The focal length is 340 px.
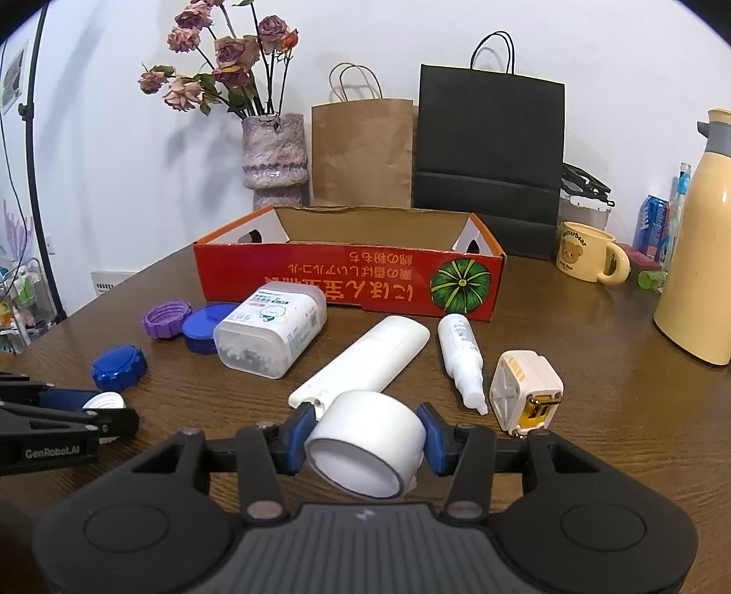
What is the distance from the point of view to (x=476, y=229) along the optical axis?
0.430m

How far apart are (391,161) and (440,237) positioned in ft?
0.608

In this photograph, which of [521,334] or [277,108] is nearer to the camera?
[521,334]

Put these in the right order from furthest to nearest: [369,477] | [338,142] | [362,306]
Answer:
[338,142]
[362,306]
[369,477]

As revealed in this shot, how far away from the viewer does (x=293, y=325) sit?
252 mm

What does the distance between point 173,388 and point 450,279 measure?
0.264m

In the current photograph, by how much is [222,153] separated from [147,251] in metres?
0.429

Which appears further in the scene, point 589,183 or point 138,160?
point 138,160

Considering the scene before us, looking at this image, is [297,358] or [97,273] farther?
[97,273]

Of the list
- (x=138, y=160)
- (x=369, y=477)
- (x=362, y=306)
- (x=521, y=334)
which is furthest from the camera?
(x=138, y=160)

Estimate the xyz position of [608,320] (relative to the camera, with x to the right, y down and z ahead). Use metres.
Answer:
(0.301, -0.012, 0.345)

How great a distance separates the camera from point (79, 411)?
0.444ft

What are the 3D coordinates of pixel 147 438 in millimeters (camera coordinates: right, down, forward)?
(-150, 74, 189)

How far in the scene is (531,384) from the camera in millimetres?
186

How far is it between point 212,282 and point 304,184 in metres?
0.425

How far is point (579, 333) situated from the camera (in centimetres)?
31.9

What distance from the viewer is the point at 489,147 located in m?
0.482

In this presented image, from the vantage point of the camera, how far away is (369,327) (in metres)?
0.321

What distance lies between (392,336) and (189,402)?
0.167 meters

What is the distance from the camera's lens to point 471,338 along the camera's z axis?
0.836 feet

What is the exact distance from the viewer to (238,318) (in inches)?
9.84

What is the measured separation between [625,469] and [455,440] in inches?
6.67

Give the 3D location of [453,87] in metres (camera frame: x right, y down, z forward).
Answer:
(0.145, -0.404, 0.449)
